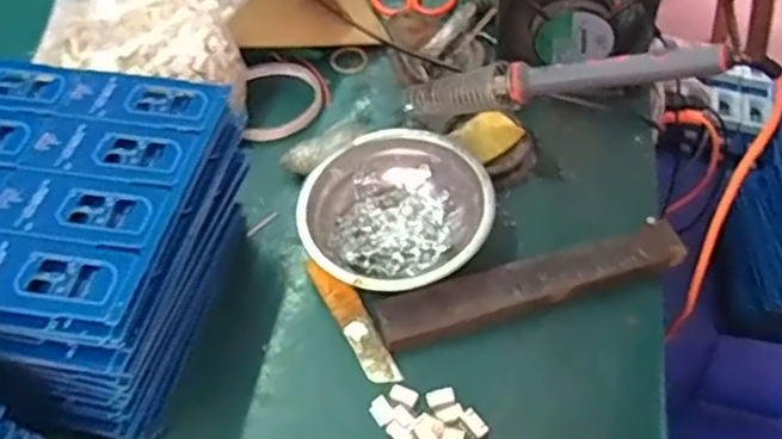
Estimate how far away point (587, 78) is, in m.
0.47
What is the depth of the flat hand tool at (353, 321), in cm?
47.1
